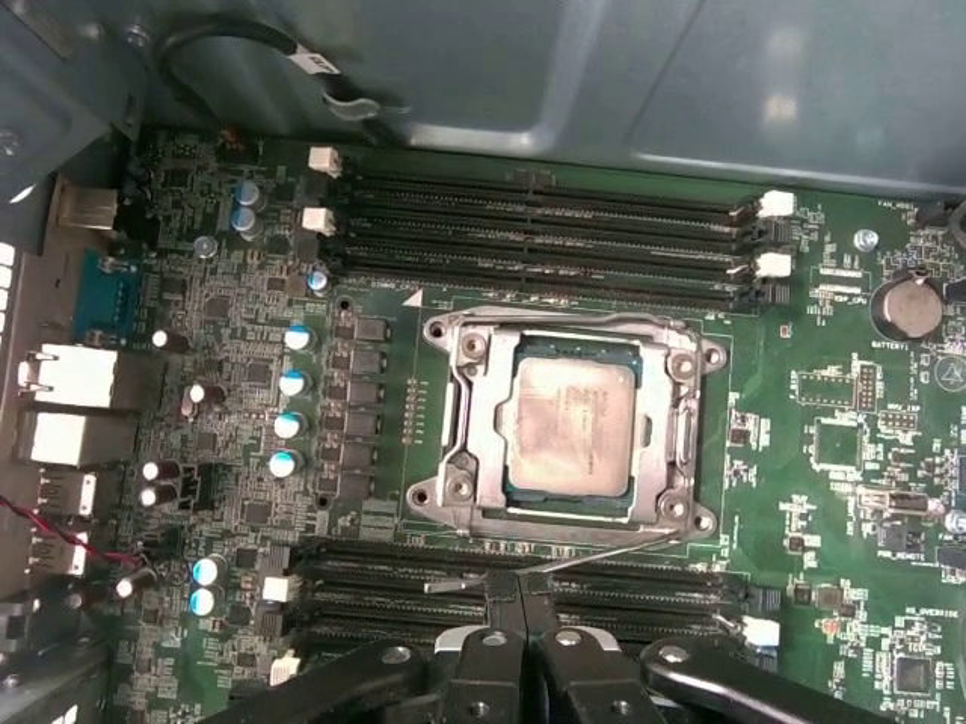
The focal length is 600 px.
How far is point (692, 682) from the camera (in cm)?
9.9
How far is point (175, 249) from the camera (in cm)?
20.3
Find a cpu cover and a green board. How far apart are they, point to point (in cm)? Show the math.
Cpu cover: pixel (471, 417), depth ≈ 19.5 cm
Green board: pixel (846, 451), depth ≈ 20.2 cm
Difference in the image plane ≈ 12.8 cm
Depth difference = 20.2 - 19.5 = 0.7 cm
Total distance = sqrt(difference in the image plane^2 + depth difference^2) = sqrt(12.8^2 + 0.7^2) = 12.8 cm
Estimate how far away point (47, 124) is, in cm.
14.3
